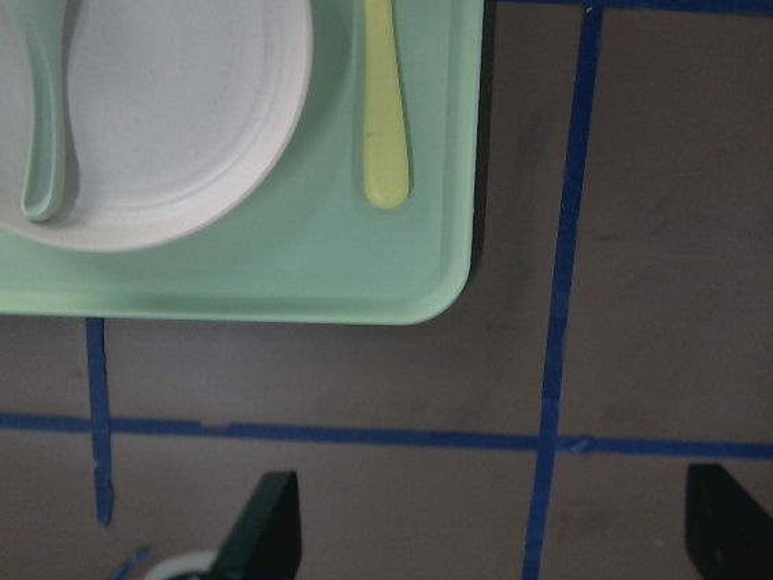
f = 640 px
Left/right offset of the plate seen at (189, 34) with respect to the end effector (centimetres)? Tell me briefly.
Roughly 13.0 centimetres left for the plate seen at (189, 34).

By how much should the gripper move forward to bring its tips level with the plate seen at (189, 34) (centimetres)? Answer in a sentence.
That'd be 14.9 centimetres.

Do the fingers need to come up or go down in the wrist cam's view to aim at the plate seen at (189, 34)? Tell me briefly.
Up, as the camera sees it.

